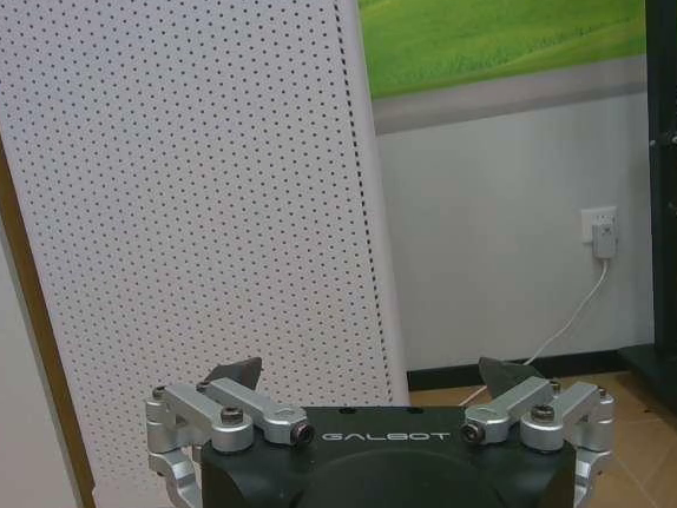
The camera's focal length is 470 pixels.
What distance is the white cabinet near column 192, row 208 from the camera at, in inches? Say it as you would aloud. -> twenty-seven inches
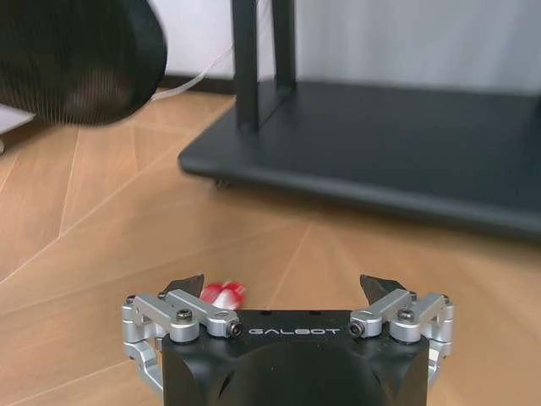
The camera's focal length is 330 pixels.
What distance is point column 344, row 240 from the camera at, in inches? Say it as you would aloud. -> twenty inches
